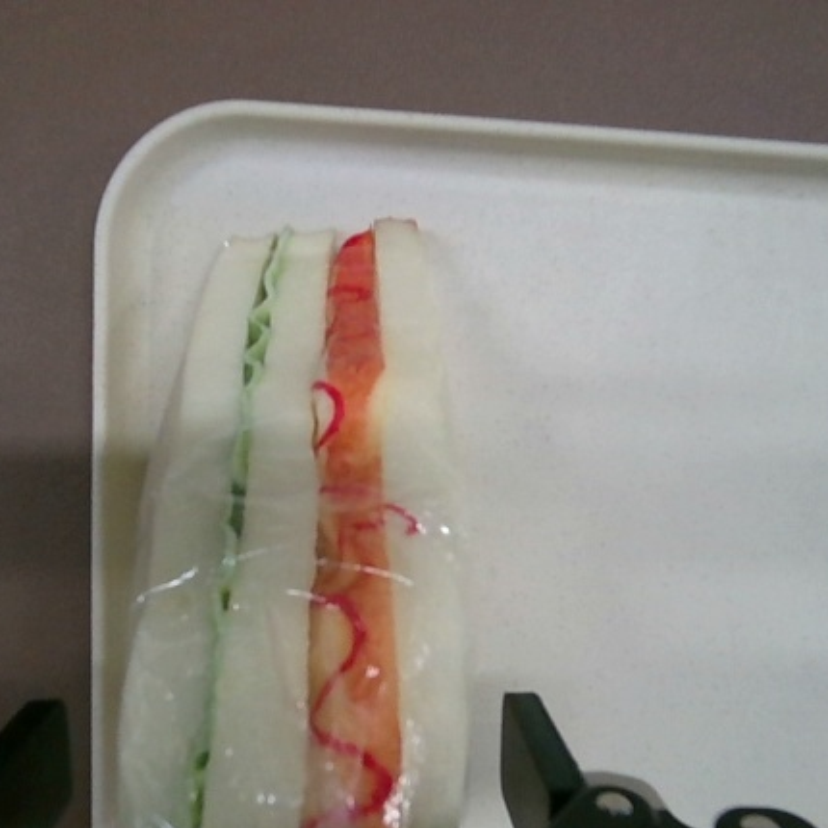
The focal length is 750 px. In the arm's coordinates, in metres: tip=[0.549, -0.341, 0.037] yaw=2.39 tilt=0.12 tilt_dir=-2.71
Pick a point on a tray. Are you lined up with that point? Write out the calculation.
Tray: at (696, 388)
Spot straight below the gripper: (337, 711)
Offset right in the picture ≈ 0.095 m
Offset up in the picture ≈ 0.071 m
Picture right, in the arm's axes = (cos(yaw), sin(yaw)) = (cos(2.39), sin(2.39)) = (-0.731, 0.683)
Picture up, in the arm's axes = (-sin(yaw), cos(yaw)) = (-0.683, -0.731)
Move = offset right * picture right + offset up * picture up = 0.095 * (-0.731, 0.683) + 0.071 * (-0.683, -0.731) = (-0.118, 0.013) m
Goal = tip + move = (0.549, -0.341) + (-0.118, 0.013) = (0.431, -0.328) m
Length of the move = sqrt((-0.118)^2 + 0.013^2) = 0.119 m
Lined up (within 0.02 m)? 0.119 >= 0.02, so no
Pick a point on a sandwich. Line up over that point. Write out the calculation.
Sandwich: at (295, 576)
Spot straight below the gripper: (337, 711)
Offset right in the picture ≈ -0.005 m
Offset up in the picture ≈ 0.036 m
Picture right, in the arm's axes = (cos(yaw), sin(yaw)) = (cos(2.39), sin(2.39)) = (-0.731, 0.683)
Picture up, in the arm's axes = (-sin(yaw), cos(yaw)) = (-0.683, -0.731)
Move = offset right * picture right + offset up * picture up = -0.005 * (-0.731, 0.683) + 0.036 * (-0.683, -0.731) = (-0.021, -0.030) m
Goal = tip + move = (0.549, -0.341) + (-0.021, -0.030) = (0.528, -0.371) m
Length of the move = sqrt((-0.021)^2 + (-0.030)^2) = 0.037 m
Already lined up (within 0.02 m)? 0.037 >= 0.02, so no
